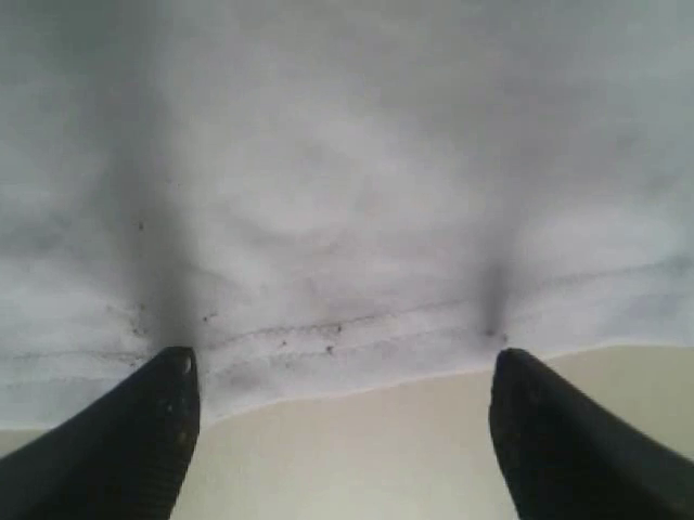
Estimate the camera's range to the can at (504, 66). (Unit: cm) Tell me briefly. -> There isn't a can in this view.
how far away is the stitched hem at (326, 347) from point (350, 86)
(Unit: cm) Tell me briefly. -> roughly 6.6 centimetres
